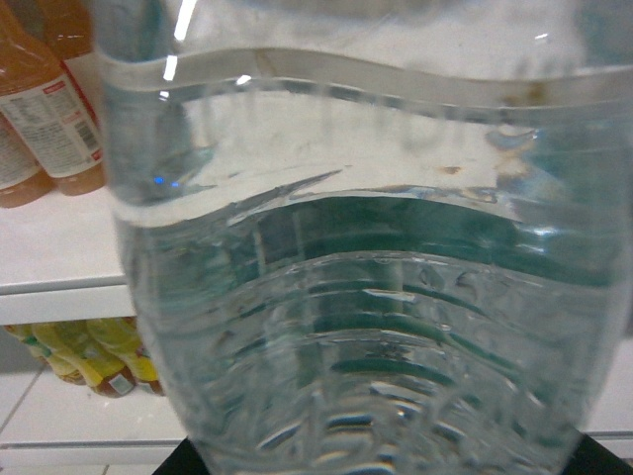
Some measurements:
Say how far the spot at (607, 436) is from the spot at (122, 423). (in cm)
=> 58.4 cm
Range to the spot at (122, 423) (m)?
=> 0.526 m
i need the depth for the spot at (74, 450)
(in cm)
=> 51.8 cm
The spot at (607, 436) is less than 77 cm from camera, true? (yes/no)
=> yes
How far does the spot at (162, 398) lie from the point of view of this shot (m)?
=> 0.547 m
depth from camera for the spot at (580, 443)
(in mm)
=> 62 mm
